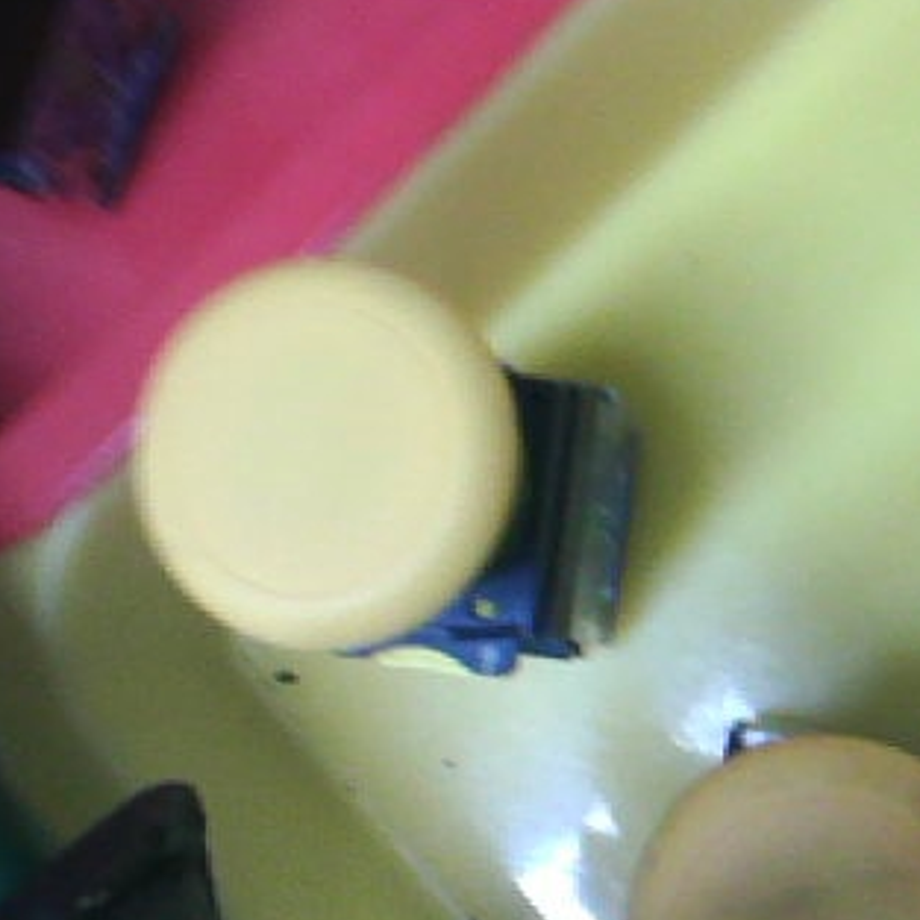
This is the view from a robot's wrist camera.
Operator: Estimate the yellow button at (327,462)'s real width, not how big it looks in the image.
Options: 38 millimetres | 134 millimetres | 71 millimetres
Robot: 38 millimetres
